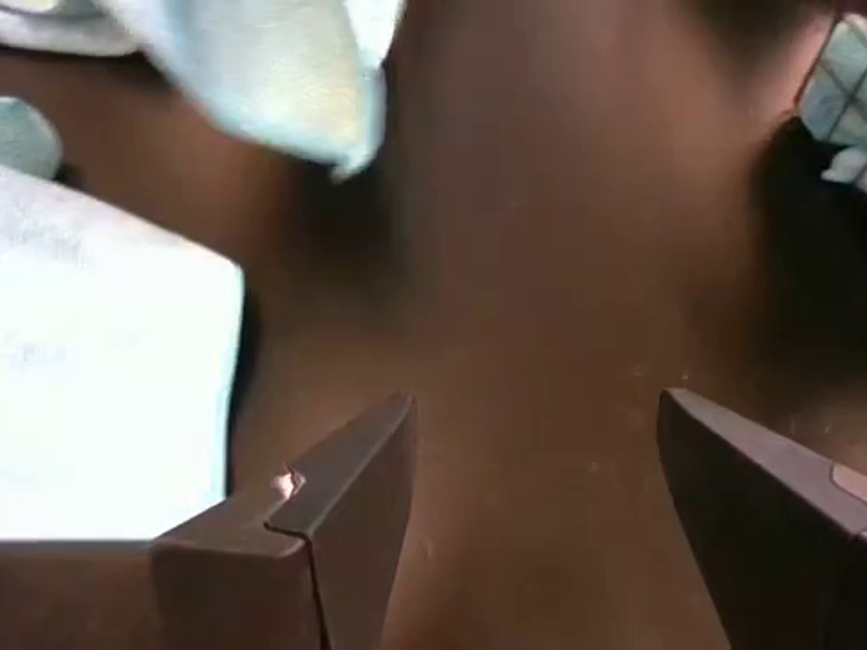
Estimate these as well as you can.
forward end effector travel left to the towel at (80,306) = 10 centimeters
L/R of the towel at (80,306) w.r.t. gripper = left
